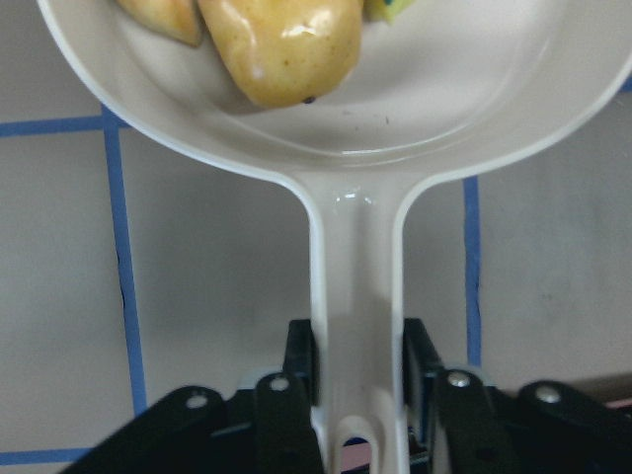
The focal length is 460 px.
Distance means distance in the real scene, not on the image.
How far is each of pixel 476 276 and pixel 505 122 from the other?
0.148m

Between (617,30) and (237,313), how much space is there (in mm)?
262

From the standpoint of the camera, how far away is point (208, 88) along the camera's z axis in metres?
0.204

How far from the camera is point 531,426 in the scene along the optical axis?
0.336 ft

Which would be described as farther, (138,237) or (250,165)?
(138,237)

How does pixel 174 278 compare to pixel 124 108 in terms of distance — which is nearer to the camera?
pixel 124 108

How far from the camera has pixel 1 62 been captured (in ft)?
1.011

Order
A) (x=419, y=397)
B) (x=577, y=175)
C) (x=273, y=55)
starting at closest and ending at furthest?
(x=419, y=397) → (x=273, y=55) → (x=577, y=175)

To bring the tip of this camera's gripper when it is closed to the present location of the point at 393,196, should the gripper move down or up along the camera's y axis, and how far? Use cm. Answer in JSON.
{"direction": "up", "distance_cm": 5.2}

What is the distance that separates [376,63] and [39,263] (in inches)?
10.45

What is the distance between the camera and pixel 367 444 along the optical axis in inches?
6.08

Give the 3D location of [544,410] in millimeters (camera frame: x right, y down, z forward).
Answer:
(48, 38, 101)

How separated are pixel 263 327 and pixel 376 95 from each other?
0.183 meters

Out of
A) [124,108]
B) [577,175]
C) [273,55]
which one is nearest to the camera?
[124,108]

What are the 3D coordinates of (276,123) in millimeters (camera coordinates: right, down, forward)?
(-22, -50, 208)

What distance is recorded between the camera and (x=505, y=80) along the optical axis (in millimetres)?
207

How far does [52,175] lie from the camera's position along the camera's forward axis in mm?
314

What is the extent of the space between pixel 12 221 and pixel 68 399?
13.1cm

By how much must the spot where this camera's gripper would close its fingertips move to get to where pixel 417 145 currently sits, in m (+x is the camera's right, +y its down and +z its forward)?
(0.031, -0.080, 0.051)

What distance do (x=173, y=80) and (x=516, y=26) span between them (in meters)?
0.153

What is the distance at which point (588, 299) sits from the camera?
320mm

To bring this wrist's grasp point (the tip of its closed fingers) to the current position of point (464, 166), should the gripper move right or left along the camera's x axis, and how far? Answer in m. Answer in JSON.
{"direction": "right", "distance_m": 0.036}

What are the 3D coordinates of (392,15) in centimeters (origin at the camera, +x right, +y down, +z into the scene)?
(3.0, -9.7, 20.3)

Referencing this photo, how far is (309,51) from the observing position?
19.7 cm

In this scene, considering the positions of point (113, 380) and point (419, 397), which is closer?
point (419, 397)

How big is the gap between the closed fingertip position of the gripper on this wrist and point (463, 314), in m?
0.184

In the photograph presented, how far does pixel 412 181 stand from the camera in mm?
155
